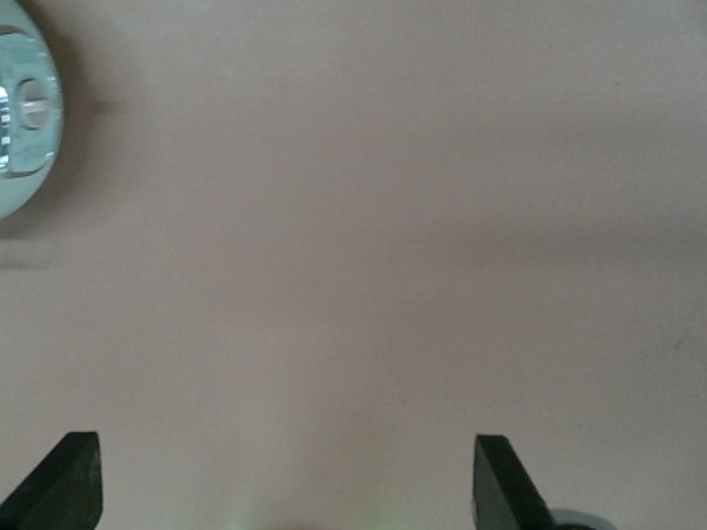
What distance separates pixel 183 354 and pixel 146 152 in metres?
0.21

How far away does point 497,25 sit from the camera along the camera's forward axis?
536 millimetres

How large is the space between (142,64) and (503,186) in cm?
34.9

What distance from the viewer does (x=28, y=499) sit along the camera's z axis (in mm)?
119

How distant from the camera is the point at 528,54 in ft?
1.78

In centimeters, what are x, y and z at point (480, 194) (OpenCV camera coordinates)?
(11.7, -6.5, 58.5)

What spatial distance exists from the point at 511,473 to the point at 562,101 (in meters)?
0.48

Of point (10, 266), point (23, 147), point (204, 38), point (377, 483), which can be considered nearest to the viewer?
point (23, 147)

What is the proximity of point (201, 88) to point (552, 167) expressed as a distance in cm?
32.7

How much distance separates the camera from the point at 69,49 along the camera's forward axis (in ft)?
1.84

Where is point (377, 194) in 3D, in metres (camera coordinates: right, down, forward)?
(0.023, -0.066, 0.591)

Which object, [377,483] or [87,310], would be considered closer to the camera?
[87,310]

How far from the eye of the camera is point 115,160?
1.950ft

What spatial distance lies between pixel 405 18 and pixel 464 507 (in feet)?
1.66

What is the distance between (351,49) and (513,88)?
0.15 meters

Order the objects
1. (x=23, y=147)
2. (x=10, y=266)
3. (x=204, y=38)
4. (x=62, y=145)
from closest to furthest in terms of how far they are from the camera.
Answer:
(x=23, y=147) < (x=204, y=38) < (x=62, y=145) < (x=10, y=266)

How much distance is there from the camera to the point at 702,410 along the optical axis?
64.4 cm

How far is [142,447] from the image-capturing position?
2.297 feet

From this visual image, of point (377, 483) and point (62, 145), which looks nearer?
point (62, 145)

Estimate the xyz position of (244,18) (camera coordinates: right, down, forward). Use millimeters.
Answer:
(-97, -218, 545)

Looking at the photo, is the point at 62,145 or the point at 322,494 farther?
the point at 322,494

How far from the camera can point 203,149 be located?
58.6cm

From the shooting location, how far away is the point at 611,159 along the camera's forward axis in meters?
0.57
